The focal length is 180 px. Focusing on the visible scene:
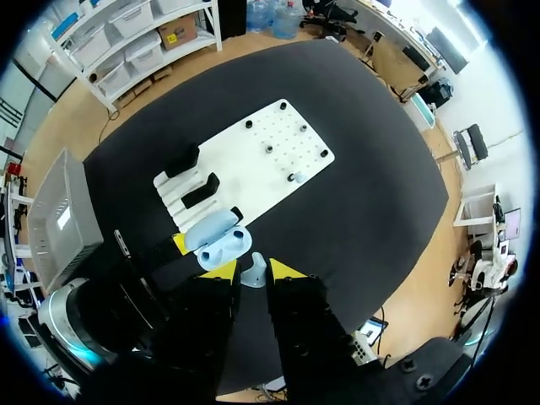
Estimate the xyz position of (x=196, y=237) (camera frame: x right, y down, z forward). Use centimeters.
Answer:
(-5.0, 3.2, 13.3)

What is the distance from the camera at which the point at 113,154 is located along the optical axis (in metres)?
0.286

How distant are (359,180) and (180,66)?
172.6 centimetres

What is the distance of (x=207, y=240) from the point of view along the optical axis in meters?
0.137

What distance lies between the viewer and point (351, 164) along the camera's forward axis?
313 millimetres

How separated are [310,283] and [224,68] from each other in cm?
44.0

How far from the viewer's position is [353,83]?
0.353 meters

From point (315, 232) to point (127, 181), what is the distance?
1.200 ft

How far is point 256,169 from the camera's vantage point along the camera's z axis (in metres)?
0.292

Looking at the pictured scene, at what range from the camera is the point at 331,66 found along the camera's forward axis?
0.356 meters

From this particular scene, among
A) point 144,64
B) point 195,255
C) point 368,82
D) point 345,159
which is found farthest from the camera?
point 144,64

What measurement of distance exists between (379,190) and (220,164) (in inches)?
12.41

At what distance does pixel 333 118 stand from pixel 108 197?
1.640ft

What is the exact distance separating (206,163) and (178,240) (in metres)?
0.178

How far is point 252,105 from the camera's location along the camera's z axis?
318mm

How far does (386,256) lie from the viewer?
0.291m

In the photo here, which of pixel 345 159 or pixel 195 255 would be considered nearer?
pixel 195 255

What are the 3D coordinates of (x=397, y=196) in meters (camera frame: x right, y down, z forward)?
(0.309, -0.002, 0.312)

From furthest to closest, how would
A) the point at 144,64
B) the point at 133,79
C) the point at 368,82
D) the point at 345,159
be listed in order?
the point at 133,79 > the point at 144,64 > the point at 368,82 > the point at 345,159

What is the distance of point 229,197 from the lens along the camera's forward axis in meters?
0.282

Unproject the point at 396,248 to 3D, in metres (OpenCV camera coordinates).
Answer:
(0.299, 0.113, 0.295)

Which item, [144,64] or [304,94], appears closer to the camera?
[304,94]
